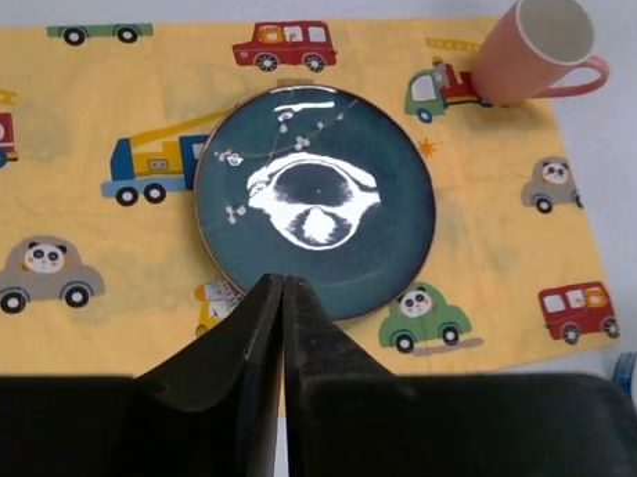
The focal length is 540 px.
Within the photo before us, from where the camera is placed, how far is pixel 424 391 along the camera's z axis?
0.034 m

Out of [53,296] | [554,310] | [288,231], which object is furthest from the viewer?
[554,310]

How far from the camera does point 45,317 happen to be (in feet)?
1.353

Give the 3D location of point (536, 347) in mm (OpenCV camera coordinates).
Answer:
(204, 102, 512)

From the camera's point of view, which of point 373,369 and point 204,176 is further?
point 204,176

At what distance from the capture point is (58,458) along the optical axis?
1.21 inches

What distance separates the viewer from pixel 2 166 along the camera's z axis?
1.414ft

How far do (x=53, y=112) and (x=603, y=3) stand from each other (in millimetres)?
628

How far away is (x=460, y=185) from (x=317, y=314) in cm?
44.9

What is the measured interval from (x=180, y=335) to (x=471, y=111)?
0.363m

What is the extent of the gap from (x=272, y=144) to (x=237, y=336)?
1.310 feet

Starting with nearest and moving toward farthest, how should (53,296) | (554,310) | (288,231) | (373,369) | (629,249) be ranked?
(373,369) < (53,296) < (288,231) < (554,310) < (629,249)

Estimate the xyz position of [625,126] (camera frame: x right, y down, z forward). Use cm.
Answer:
(34.3, -12.5, 60.8)

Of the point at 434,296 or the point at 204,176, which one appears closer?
the point at 204,176

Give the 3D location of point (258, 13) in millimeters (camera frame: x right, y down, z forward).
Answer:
(-60, -223, 527)

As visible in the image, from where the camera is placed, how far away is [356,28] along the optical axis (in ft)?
1.806

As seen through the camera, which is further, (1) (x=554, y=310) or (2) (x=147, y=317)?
(1) (x=554, y=310)

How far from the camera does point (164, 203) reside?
457mm

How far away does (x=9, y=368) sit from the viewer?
0.397 m

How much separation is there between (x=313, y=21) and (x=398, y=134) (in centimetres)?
15.0

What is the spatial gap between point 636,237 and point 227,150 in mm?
433

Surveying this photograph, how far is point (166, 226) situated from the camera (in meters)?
0.453

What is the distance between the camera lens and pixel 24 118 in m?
0.445
